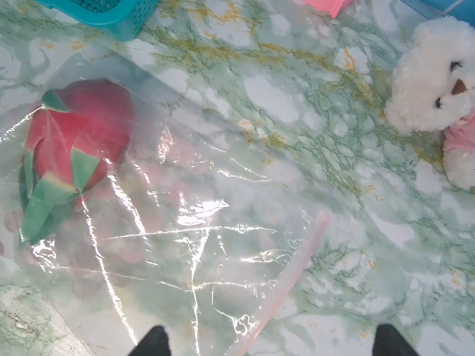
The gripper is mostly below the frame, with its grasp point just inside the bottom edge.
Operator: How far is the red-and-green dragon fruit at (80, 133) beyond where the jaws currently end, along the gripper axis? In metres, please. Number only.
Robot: 0.232
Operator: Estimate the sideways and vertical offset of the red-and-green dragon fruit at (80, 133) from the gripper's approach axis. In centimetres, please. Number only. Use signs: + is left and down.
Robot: (+18.6, +3.0)
